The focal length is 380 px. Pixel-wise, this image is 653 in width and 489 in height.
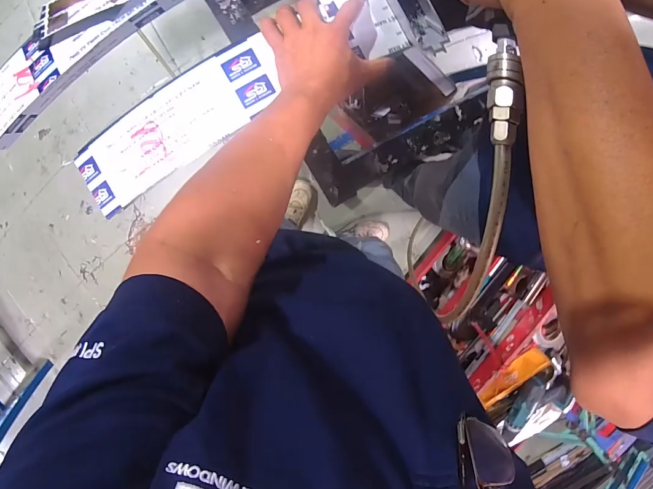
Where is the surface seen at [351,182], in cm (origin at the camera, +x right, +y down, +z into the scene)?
(3.5, -9.0, 54.5)

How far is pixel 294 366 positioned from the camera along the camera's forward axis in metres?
0.223

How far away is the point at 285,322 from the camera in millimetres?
285

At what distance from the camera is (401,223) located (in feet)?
4.765

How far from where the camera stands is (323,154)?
1.716 feet

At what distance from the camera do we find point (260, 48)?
1.386ft

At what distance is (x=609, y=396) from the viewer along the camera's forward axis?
6.28 inches

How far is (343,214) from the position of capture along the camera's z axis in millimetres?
1399

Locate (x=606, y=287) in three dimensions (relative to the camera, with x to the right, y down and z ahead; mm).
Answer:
(136, 19, 146)

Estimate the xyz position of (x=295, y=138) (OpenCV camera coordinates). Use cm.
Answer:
(-3.1, -10.2, 35.4)

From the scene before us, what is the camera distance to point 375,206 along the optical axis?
4.707ft

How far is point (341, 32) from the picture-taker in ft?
1.288
